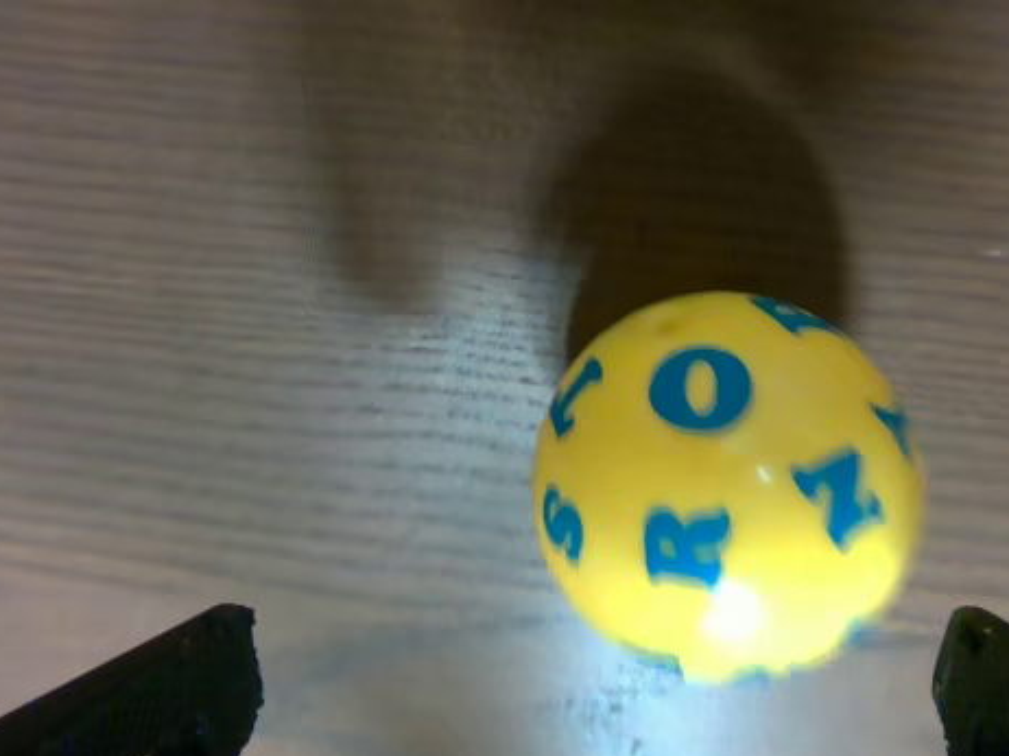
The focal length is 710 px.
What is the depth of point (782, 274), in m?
0.14
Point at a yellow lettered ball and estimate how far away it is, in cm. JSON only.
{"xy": [728, 488], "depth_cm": 9.4}
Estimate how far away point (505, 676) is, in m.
0.19
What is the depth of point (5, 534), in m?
0.17
